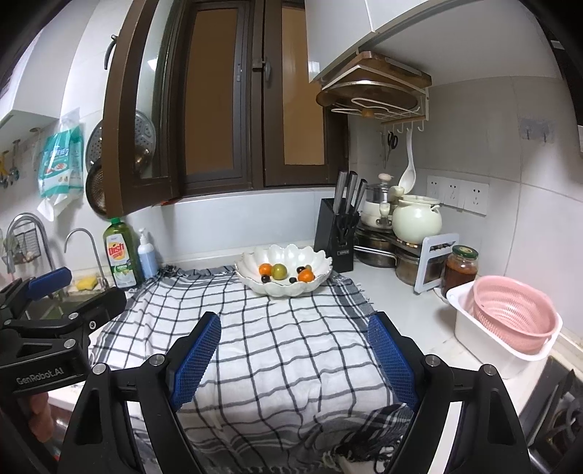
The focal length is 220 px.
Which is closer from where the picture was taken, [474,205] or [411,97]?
[411,97]

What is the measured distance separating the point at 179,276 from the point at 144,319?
235mm

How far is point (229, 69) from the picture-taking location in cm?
67.7

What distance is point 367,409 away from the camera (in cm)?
26.1

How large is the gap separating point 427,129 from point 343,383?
31.79 inches

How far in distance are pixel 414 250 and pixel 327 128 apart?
0.58 metres

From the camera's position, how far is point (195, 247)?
2.440 ft

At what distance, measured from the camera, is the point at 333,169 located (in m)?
0.87

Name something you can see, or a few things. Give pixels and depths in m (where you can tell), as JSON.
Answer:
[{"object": "pink colander", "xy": [514, 315]}, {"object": "white tub", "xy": [470, 328], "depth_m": 0.325}]

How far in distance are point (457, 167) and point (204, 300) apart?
33.64 inches

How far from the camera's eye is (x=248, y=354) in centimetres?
39.2

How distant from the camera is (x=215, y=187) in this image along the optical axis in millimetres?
824

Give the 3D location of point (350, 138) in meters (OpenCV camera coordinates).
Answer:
(0.230, -0.466, 0.832)

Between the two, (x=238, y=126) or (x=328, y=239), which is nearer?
(x=328, y=239)

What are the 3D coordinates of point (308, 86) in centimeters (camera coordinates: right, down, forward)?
(5.6, -67.2, 73.8)

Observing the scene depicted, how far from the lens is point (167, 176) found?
0.61 m

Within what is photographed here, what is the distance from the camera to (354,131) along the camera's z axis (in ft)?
2.59
